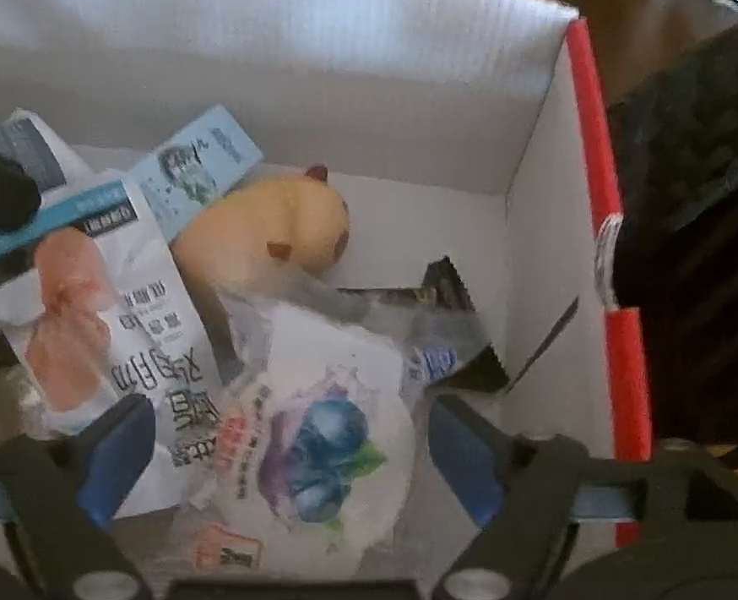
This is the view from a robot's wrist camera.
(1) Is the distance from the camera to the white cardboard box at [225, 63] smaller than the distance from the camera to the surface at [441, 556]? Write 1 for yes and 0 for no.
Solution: 0
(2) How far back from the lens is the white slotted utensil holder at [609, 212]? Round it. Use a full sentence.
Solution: The camera can't see the white slotted utensil holder from here.
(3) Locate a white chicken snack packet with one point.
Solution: [106, 308]
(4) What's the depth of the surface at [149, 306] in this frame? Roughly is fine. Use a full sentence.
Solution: From the lens, the surface at [149, 306] is about 194 millimetres away.
